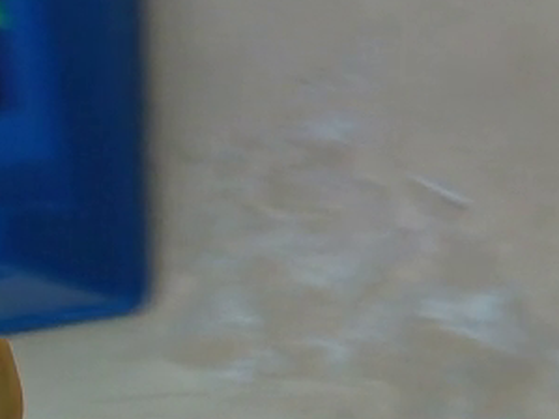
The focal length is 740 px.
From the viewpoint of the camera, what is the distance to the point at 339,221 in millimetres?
227

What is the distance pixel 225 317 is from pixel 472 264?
75mm

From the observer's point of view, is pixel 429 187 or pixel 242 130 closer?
pixel 429 187

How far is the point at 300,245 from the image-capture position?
0.748ft

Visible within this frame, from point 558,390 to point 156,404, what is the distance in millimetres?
114

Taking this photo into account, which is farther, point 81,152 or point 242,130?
point 242,130

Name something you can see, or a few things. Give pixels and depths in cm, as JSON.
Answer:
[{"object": "blue tape dispenser", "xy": [4, 58], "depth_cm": 20.5}]

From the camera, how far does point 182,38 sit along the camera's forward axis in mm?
256

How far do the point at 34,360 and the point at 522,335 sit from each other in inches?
5.71

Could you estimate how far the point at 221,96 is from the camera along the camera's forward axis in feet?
0.811

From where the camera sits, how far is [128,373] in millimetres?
232

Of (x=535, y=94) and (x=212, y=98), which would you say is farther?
(x=212, y=98)

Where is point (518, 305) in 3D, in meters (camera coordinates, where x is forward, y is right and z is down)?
(0.207, 0.068, 0.028)

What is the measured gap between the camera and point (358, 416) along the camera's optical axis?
212 mm

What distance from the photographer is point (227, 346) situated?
0.742ft

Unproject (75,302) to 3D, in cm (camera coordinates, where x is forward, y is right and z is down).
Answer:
(21.6, -5.5, 2.5)

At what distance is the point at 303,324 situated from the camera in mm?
222
